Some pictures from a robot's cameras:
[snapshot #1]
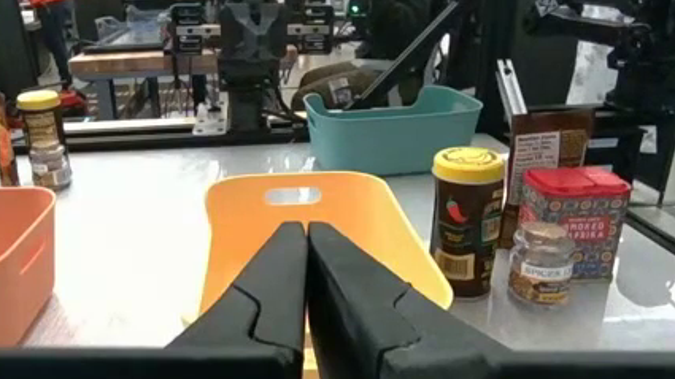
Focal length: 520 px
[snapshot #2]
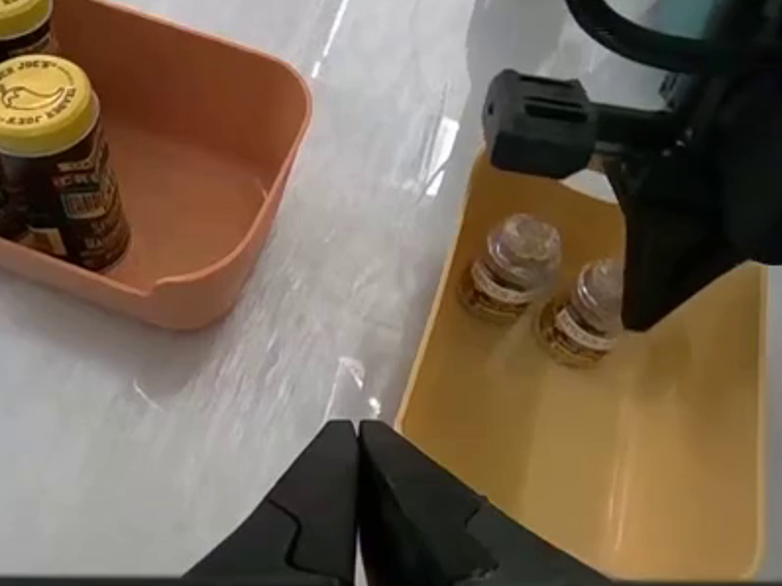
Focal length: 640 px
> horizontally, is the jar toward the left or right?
left
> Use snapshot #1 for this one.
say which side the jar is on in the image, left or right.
right
